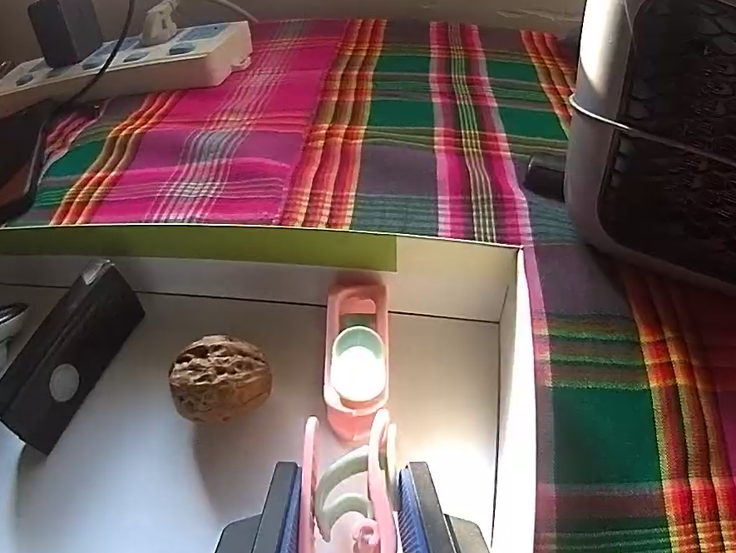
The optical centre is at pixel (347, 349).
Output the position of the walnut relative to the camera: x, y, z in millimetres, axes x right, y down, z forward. (-35, 7, 137)
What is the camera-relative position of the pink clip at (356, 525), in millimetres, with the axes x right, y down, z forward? (2, 39, 110)
